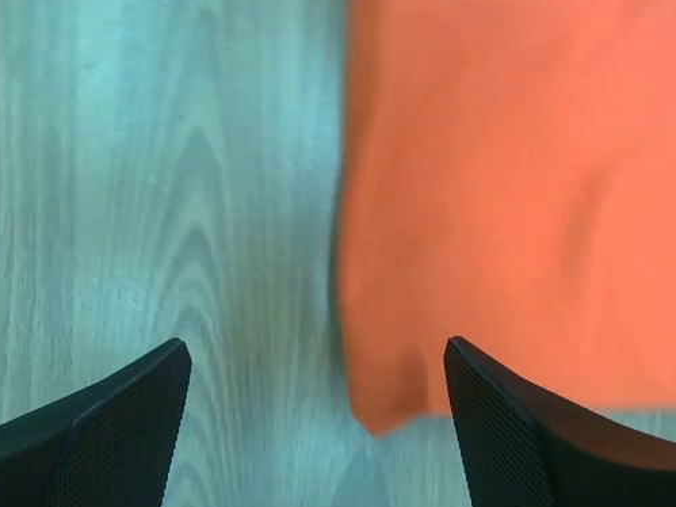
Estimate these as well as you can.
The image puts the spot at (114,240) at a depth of 20 centimeters.
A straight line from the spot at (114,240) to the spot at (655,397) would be 22 centimeters long.
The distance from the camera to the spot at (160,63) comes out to 20 centimeters.
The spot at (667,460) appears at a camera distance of 6 centimeters.
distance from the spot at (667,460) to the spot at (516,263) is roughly 14 centimeters
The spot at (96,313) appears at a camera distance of 20 centimeters.
